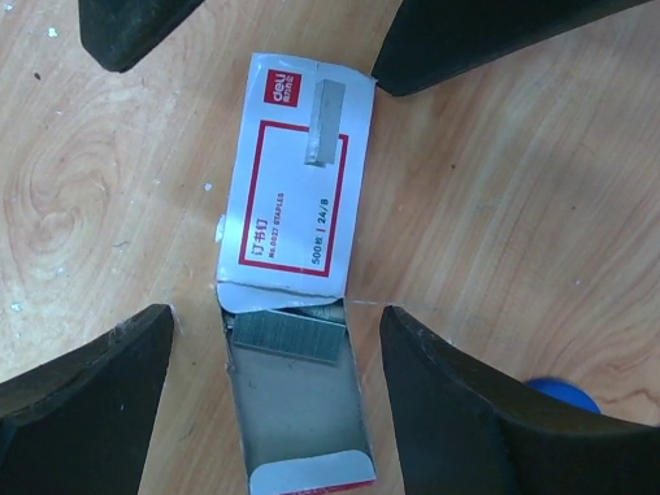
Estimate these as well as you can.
Not the pixel distance, the real one: how far is the surface at (654, 146) from the surface at (146, 9)? No need to be exact. Answer in a sentence.
Answer:
It comes to 18cm.
how far apart the surface at (473, 212) and the surface at (187, 489)
No need to be exact. Tell me briefly.
Answer:
13cm
Say how far the surface at (457, 357) is from the surface at (242, 120). No need to be exact. Tell me briefly.
Answer:
Just about 9cm.
